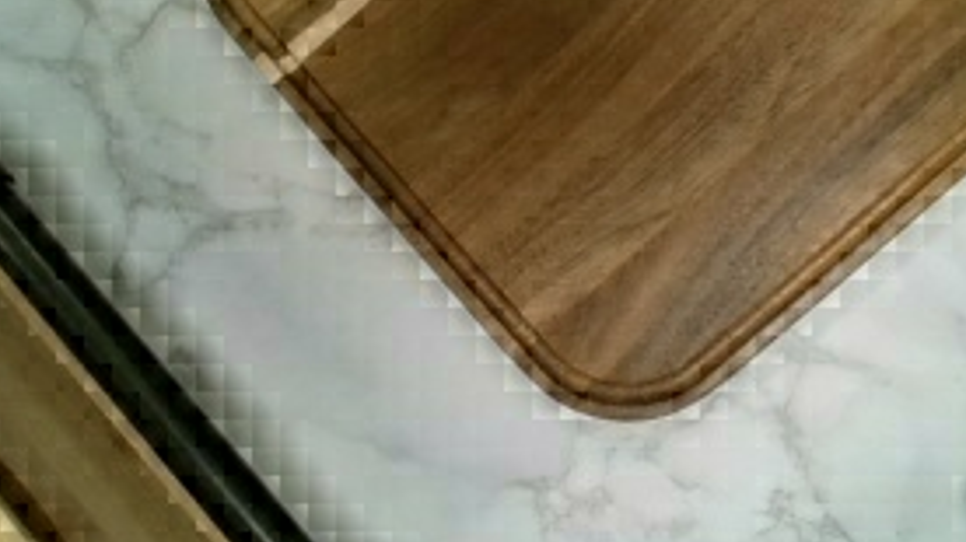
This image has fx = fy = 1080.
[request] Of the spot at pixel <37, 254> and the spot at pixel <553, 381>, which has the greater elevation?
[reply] The spot at pixel <37, 254>
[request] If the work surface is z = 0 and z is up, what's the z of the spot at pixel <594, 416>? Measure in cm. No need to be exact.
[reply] Approximately 0 centimetres
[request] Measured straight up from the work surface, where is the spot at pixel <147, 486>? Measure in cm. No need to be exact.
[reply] Approximately 4 centimetres
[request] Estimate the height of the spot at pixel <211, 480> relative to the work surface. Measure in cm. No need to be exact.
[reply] Approximately 9 centimetres
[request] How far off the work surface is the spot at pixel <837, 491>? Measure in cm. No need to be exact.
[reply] Approximately 0 centimetres
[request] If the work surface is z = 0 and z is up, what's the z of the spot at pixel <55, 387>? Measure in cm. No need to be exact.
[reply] Approximately 5 centimetres
